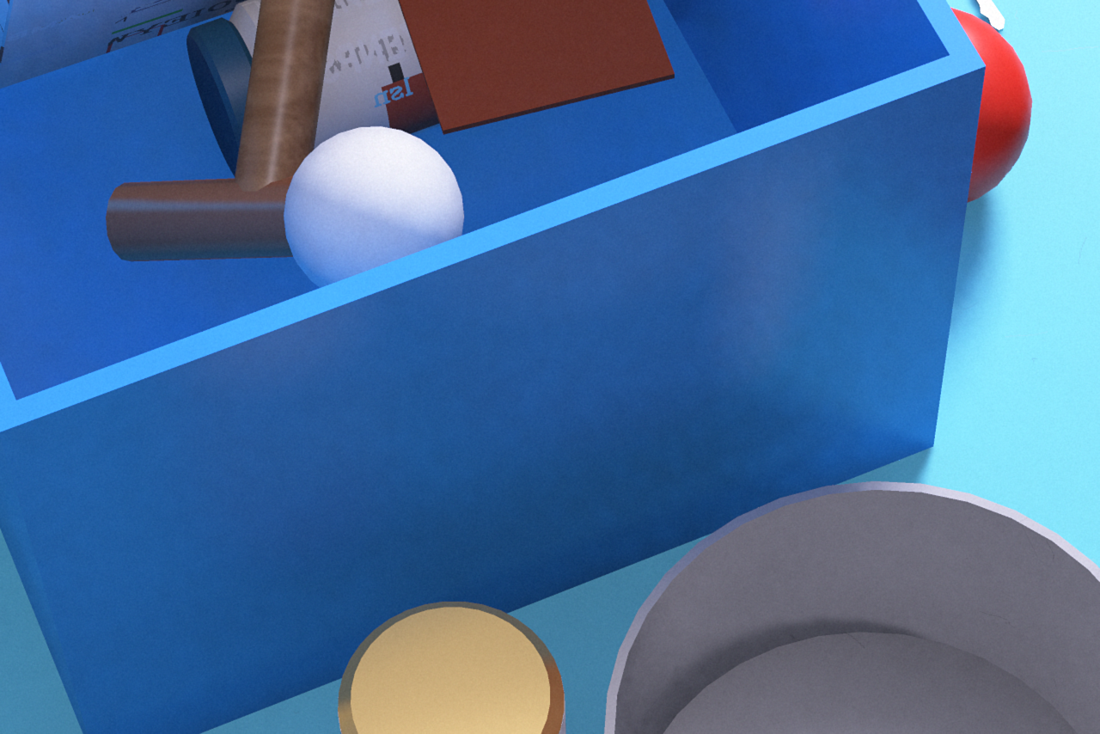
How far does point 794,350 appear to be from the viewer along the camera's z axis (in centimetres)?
116.1

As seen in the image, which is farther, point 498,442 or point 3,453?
point 498,442

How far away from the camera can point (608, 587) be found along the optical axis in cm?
123.2

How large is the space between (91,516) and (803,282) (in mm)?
228

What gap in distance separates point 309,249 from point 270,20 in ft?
0.398

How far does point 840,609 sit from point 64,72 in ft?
1.162

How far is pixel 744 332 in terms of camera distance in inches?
44.83

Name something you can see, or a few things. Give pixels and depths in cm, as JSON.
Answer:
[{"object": "ball", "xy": [369, 203], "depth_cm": 114.7}]

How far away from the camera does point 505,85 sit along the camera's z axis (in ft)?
4.110

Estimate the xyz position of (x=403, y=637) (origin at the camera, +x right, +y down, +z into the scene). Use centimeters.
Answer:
(-4.3, 7.9, 108.8)

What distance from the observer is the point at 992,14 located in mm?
1347

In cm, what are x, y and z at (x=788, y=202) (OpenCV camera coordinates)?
(7.0, -4.8, 108.6)

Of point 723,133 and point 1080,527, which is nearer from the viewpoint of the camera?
point 1080,527

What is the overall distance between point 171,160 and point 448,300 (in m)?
0.293

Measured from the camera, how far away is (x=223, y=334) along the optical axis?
102.7 cm

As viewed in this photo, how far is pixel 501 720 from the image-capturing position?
107.3 centimetres

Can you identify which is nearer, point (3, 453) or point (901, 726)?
point (3, 453)

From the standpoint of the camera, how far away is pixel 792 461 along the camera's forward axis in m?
1.223
